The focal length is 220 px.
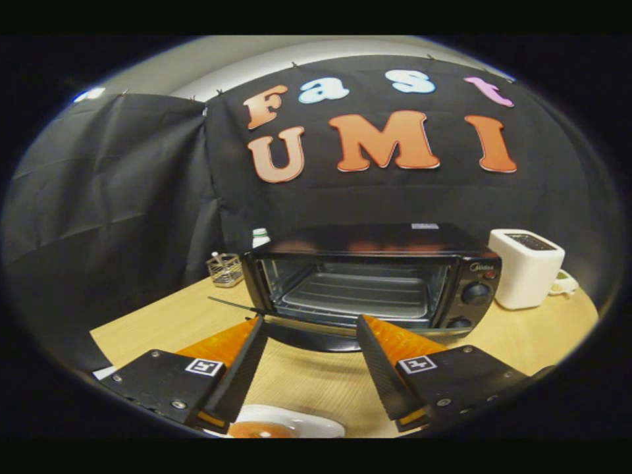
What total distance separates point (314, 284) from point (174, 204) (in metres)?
0.885

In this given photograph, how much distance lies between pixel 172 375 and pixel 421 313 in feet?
1.103

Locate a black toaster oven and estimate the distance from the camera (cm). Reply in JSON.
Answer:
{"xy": [376, 280], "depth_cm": 45.3}

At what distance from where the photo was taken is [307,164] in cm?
86.4

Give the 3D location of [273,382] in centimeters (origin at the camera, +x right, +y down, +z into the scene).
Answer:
(-6.3, 25.0, 25.0)

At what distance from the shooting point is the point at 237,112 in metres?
0.884

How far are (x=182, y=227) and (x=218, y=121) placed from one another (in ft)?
2.266

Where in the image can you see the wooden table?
(517, 336)

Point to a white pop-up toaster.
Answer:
[525, 267]

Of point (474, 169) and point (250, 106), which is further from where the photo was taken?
point (250, 106)

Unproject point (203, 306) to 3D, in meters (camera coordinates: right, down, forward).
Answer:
(-0.308, 0.214, 0.502)

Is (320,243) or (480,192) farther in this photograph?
(480,192)

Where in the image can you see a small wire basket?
[225,268]

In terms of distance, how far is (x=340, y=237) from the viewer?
37.2cm

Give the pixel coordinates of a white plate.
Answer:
(286, 422)

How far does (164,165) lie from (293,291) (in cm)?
95.1

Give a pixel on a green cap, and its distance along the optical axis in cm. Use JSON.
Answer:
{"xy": [260, 237], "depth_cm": 61.8}

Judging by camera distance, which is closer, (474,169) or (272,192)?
(474,169)

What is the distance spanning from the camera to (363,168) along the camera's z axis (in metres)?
0.786

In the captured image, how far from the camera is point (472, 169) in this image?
61.0cm

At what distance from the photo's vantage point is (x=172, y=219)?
0.897 m

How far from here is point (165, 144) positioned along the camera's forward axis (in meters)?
0.789

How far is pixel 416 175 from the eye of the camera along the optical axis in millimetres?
714
